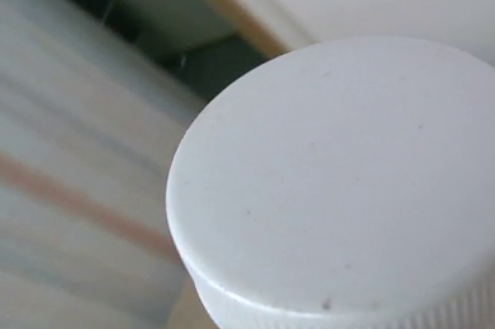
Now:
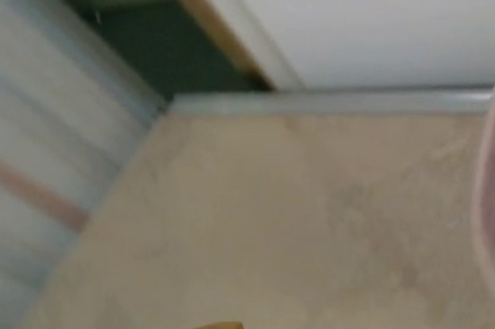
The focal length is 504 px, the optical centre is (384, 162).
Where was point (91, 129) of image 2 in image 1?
hidden
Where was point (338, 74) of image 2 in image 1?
hidden
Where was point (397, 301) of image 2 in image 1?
out of view
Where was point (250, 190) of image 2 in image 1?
hidden
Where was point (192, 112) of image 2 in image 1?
hidden
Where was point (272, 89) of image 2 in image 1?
hidden
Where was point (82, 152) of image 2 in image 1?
hidden
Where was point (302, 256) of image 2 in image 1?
hidden
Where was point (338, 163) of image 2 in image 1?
hidden
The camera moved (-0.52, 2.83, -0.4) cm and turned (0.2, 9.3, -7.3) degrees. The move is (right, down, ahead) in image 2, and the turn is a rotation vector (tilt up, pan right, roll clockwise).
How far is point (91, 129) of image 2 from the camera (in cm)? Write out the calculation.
In image 1: hidden, so can't triangulate
Estimated depth ≈ 89.0 cm
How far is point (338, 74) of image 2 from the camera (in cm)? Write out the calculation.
In image 1: hidden, so can't triangulate
Estimated depth ≈ 84.5 cm
